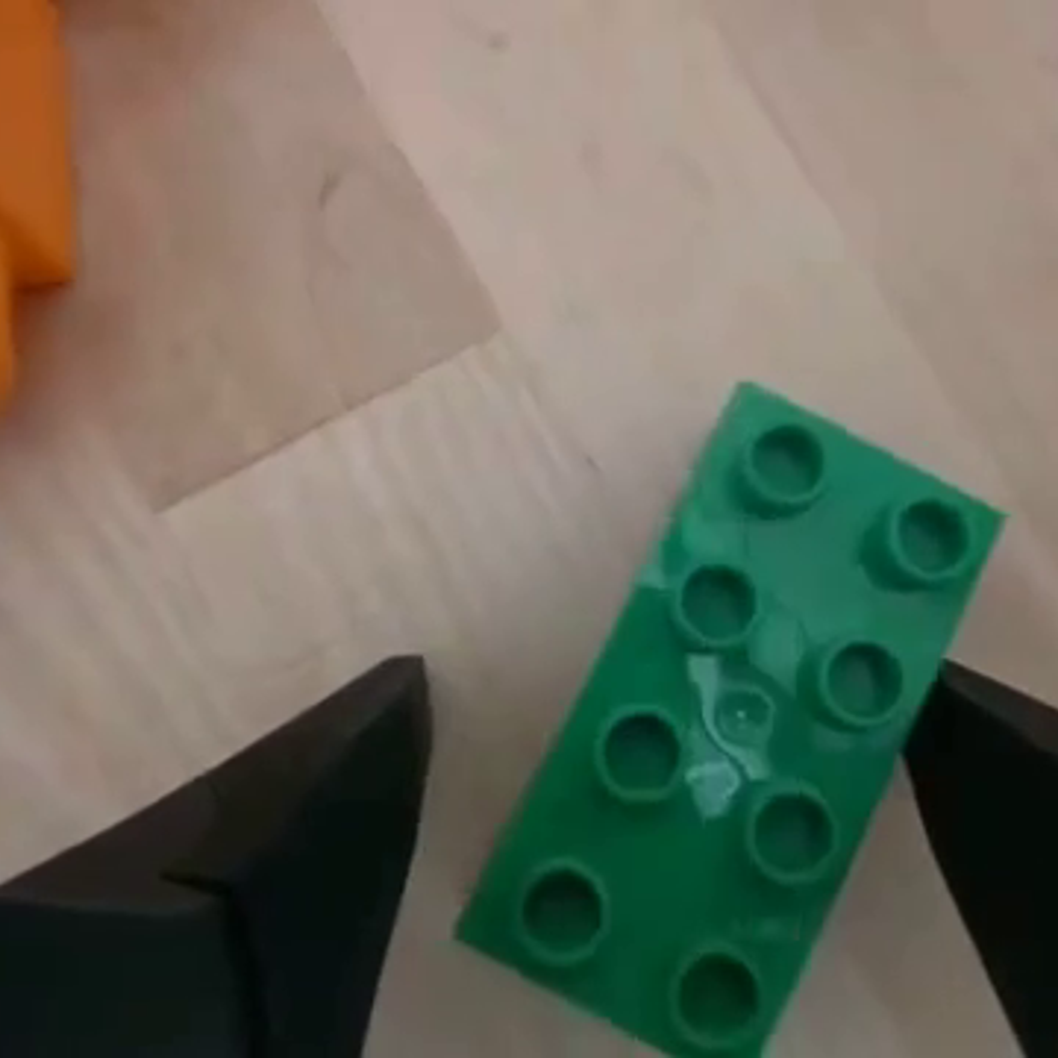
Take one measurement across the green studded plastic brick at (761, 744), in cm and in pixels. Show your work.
Actual size ≈ 2.9 cm
Opposite edges: (600, 659), (873, 803)
Apparent size = sqrt((873 - 600)^2 + (803 - 659)^2) = 309 px
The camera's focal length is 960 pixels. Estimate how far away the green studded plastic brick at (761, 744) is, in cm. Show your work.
Depth = focal length * actual size / apparent size = 960 * 2.9 / 309 = 9.0 cm
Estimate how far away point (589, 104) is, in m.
0.123
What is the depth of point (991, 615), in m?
0.117
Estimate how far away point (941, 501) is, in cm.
9.1
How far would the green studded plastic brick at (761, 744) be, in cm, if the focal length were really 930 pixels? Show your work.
Depth = focal length * actual size / apparent size = 930 * 2.9 / 309 = 8.7 cm
